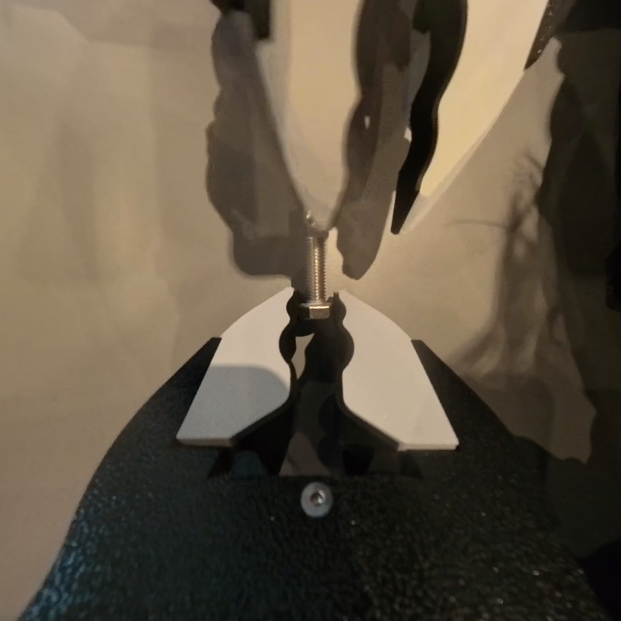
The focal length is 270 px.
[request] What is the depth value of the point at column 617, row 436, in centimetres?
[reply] 16.5 cm from the camera.
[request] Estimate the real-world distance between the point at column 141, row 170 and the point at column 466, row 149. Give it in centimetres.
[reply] They're about 15.0 cm apart.
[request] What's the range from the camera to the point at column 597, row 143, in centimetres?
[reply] It's 16.4 cm away.
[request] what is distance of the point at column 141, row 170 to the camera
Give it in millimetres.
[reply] It's about 141 mm away.
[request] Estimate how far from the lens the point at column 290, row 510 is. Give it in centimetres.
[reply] About 4.8 cm.
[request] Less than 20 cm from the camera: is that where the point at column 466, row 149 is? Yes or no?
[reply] yes
